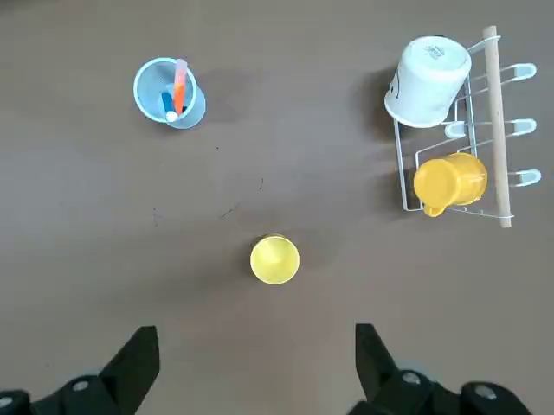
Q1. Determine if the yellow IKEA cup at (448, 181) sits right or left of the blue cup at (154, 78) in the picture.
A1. right

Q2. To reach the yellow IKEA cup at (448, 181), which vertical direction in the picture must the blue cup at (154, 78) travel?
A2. down

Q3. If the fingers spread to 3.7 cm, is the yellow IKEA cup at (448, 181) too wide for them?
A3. yes

